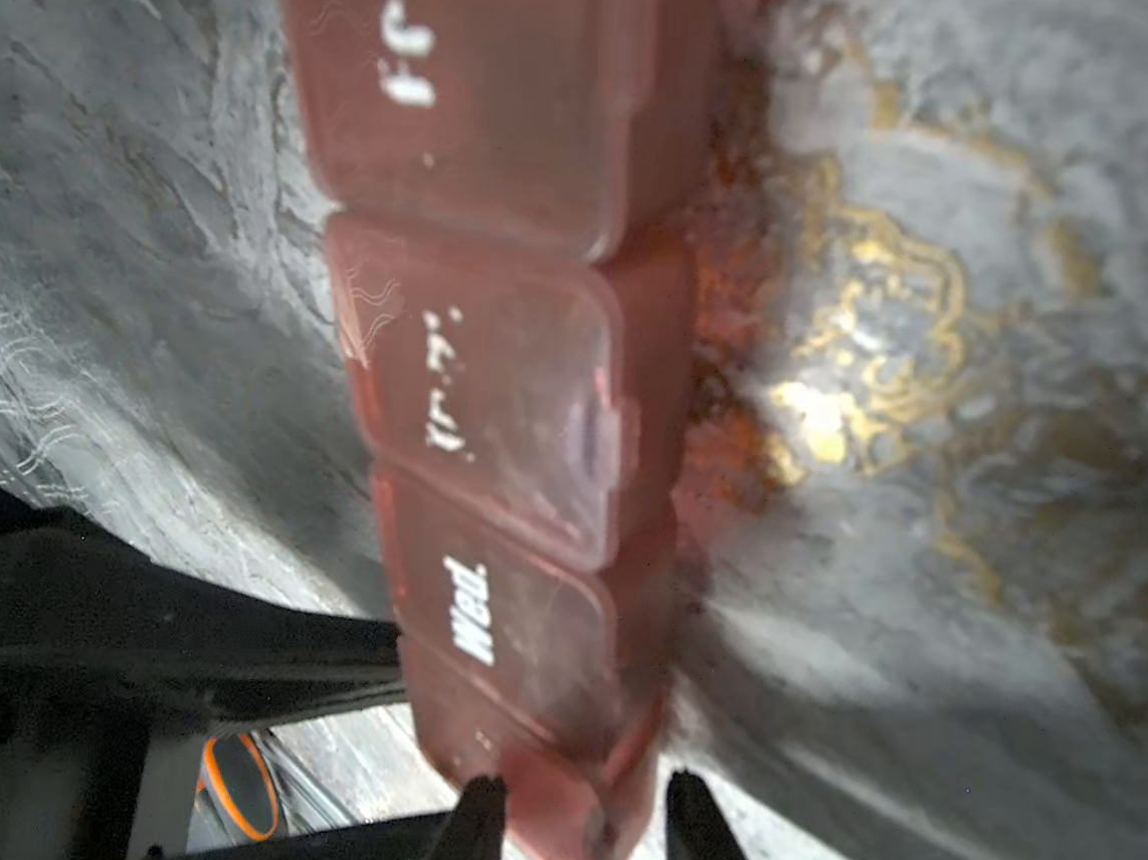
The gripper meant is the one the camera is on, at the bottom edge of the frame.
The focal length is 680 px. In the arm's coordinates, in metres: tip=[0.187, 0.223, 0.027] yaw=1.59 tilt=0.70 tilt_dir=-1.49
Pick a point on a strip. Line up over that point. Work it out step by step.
Strip: pixel (571, 815)
Spot straight below the gripper: (579, 815)
Offset right in the picture: about 0.002 m
Offset up in the picture: about 0.007 m
Picture right, in the arm's axes = (cos(yaw), sin(yaw)) = (cos(1.59), sin(1.59)) = (-0.019, 1.000)
Picture up, in the arm's axes = (-sin(yaw), cos(yaw)) = (-1.000, -0.019)
Move = offset right * picture right + offset up * picture up = 0.002 * (-0.019, 1.000) + 0.007 * (-1.000, -0.019) = (-0.007, 0.002) m
Goal = tip + move = (0.187, 0.223) + (-0.007, 0.002) = (0.180, 0.225) m
Length of the move = sqrt((-0.007)^2 + 0.002^2) = 0.007 m
Lined up before the move (within 0.02 m)? 0.007 < 0.02, so yes
